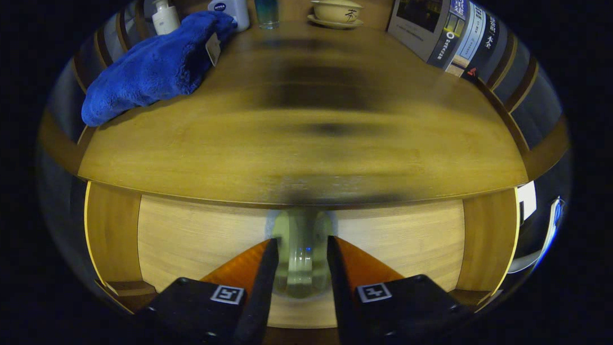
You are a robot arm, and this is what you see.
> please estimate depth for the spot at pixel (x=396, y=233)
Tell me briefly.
The camera is separated from the spot at pixel (x=396, y=233) by 16.7cm.
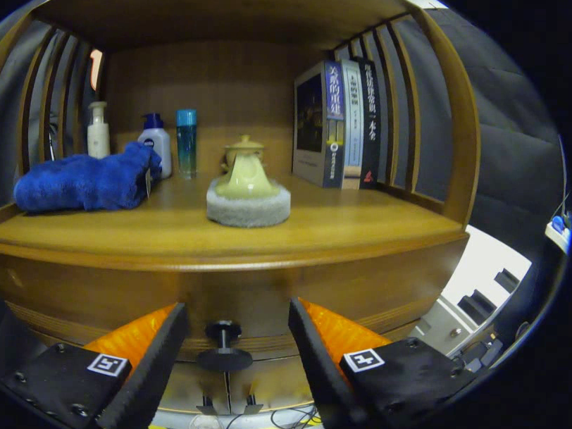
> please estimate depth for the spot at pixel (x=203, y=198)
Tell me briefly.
The camera is separated from the spot at pixel (x=203, y=198) by 25.5cm.
